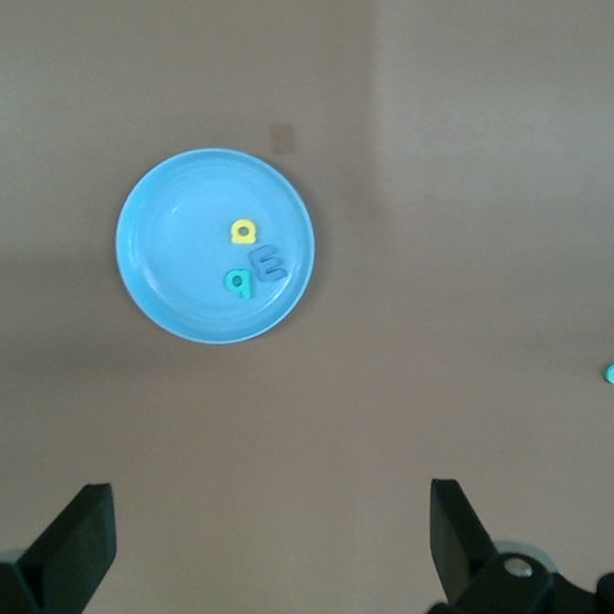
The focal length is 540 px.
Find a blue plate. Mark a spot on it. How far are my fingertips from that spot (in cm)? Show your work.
Where the fingertips would meet: at (275, 491), depth ≈ 16.4 cm
Blue plate: at (214, 242), depth ≈ 55.3 cm
Ahead = object depth − fingertip depth = 55.3 − 16.4 = 38.9 cm
Right of the fingertips ≈ -8.7 cm
Down from the fingertips ≈ -11.1 cm
Distance = √(ahead² + right² + down²) = √(38.9² + (-8.7)² + (-11.1)²) = 41.4 cm
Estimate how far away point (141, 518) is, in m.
0.616
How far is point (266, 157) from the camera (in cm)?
54.5
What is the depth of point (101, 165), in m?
0.536
